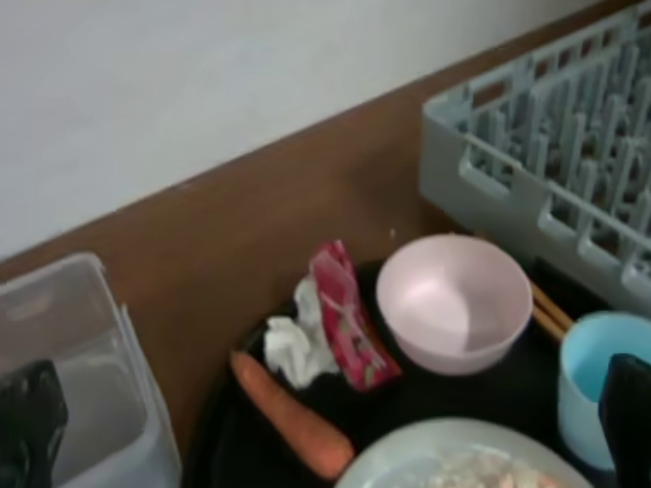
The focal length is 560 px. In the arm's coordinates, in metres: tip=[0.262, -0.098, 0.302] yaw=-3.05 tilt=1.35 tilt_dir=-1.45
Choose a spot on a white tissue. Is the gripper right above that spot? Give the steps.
White tissue: pixel (294, 342)
Spot straight below the gripper: below the picture
Gap right in the picture ≈ -0.061 m
Gap up in the picture ≈ 0.219 m
Picture right, in the arm's axes = (cos(yaw), sin(yaw)) = (cos(-3.05), sin(-3.05)) = (-0.996, -0.091)
Picture up, in the arm's axes = (-sin(yaw), cos(yaw)) = (0.091, -0.996)
Move = gap right × picture right + gap up × picture up = -0.061 × (-0.996, -0.091) + 0.219 × (0.091, -0.996) = (0.081, -0.213) m
New position = tip + move = (0.262, -0.098) + (0.081, -0.213) = (0.343, -0.311) m
Distance to move = √(0.081² + (-0.213)²) = 0.228 m
Lined up (within 0.02 m)? 0.228 ≥ 0.02, so no
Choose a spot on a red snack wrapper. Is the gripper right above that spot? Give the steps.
Red snack wrapper: pixel (366, 364)
Spot straight below the gripper: below the picture
Gap right in the picture ≈ -0.005 m
Gap up in the picture ≈ 0.196 m
Picture right, in the arm's axes = (cos(yaw), sin(yaw)) = (cos(-3.05), sin(-3.05)) = (-0.996, -0.091)
Picture up, in the arm's axes = (-sin(yaw), cos(yaw)) = (0.091, -0.996)
Move = gap right × picture right + gap up × picture up = -0.005 × (-0.996, -0.091) + 0.196 × (0.091, -0.996) = (0.023, -0.195) m
New position = tip + move = (0.262, -0.098) + (0.023, -0.195) = (0.285, -0.293) m
Distance to move = √(0.023² + (-0.195)²) = 0.196 m
Lined up (within 0.02 m)? 0.196 ≥ 0.02, so no
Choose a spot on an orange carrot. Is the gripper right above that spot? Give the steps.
Orange carrot: pixel (322, 446)
Spot straight below the gripper: below the picture
Gap right in the picture ≈ -0.037 m
Gap up in the picture ≈ 0.130 m
Picture right, in the arm's axes = (cos(yaw), sin(yaw)) = (cos(-3.05), sin(-3.05)) = (-0.996, -0.091)
Picture up, in the arm's axes = (-sin(yaw), cos(yaw)) = (0.091, -0.996)
Move = gap right × picture right + gap up × picture up = -0.037 × (-0.996, -0.091) + 0.130 × (0.091, -0.996) = (0.049, -0.126) m
New position = tip + move = (0.262, -0.098) + (0.049, -0.126) = (0.311, -0.224) m
Distance to move = √(0.049² + (-0.126)²) = 0.135 m
Lined up (within 0.02 m)? 0.135 ≥ 0.02, so no
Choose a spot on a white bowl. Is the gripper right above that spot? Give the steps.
White bowl: pixel (455, 290)
Spot straight below the gripper: below the picture
Gap right in the picture ≈ 0.075 m
Gap up in the picture ≈ 0.274 m
Picture right, in the arm's axes = (cos(yaw), sin(yaw)) = (cos(-3.05), sin(-3.05)) = (-0.996, -0.091)
Picture up, in the arm's axes = (-sin(yaw), cos(yaw)) = (0.091, -0.996)
Move = gap right × picture right + gap up × picture up = 0.075 × (-0.996, -0.091) + 0.274 × (0.091, -0.996) = (-0.050, -0.280) m
New position = tip + move = (0.262, -0.098) + (-0.050, -0.280) = (0.212, -0.378) m
Distance to move = √((-0.050)² + (-0.280)²) = 0.284 m
Lined up (within 0.02 m)? 0.284 ≥ 0.02, so no
